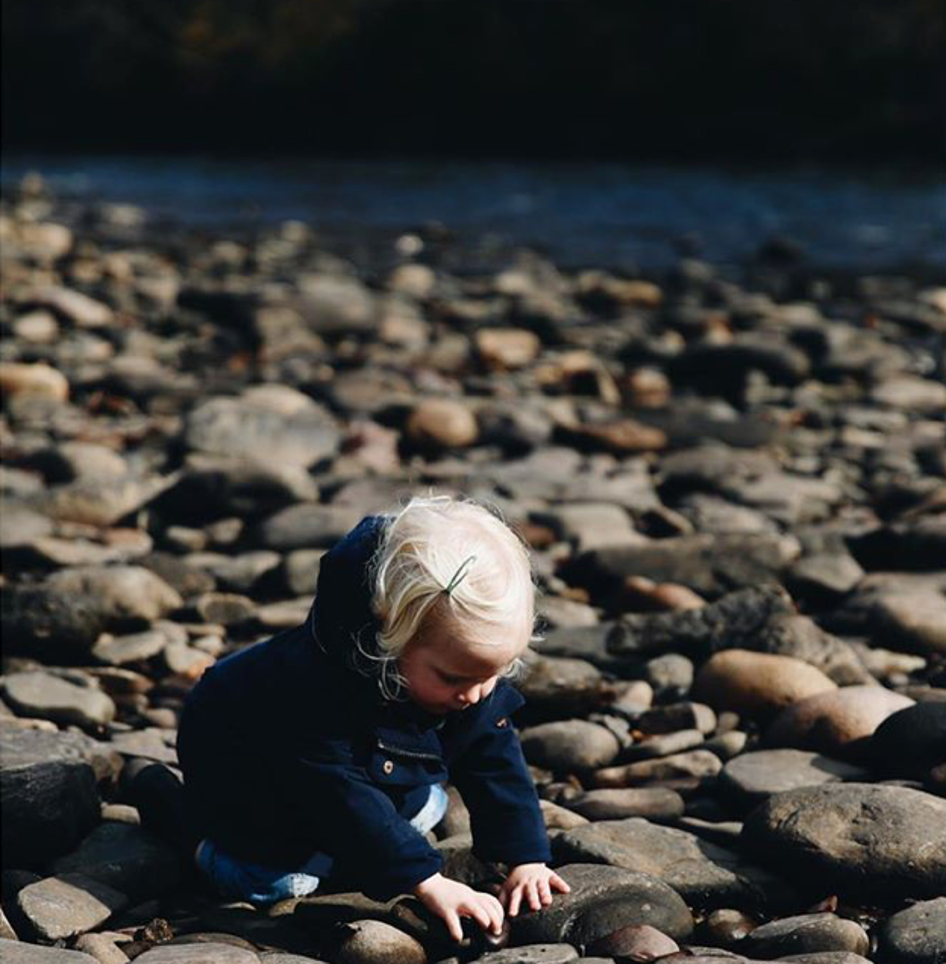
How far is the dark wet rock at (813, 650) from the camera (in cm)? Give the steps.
Endpoints: (759, 630), (876, 680)
Physical size ≈ 28.7 cm
Size in pixels = √((876 − 759)² + (680 − 630)²) = 127 px
Focal length ≈ 1680 px
Depth = focal length × physical size / size in pixels = 1680 × 28.7 / 127 = 379.7 cm
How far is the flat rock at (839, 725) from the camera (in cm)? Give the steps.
Endpoints: (768, 745), (904, 695)
Physical size ≈ 29.0 cm
Size in pixels = √((904 − 768)² + (745 − 695)²) = 145 px
Depth = focal length × physical size / size in pixels = 1680 × 29.0 / 145 = 336.0 cm
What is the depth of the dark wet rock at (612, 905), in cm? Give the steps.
Endpoints: (511, 922), (693, 921)
Physical size ≈ 28.5 cm
Size in pixels = √((693 − 511)² + (922 − 921)²) = 182 px
Depth = focal length × physical size / size in pixels = 1680 × 28.5 / 182 = 263.1 cm
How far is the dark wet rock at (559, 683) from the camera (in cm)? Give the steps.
Endpoints: (517, 684), (612, 692)
Physical size ≈ 20.3 cm
Size in pixels = √((612 − 517)² + (692 − 684)²) = 95 px
Depth = focal length × physical size / size in pixels = 1680 × 20.3 / 95 = 359.0 cm
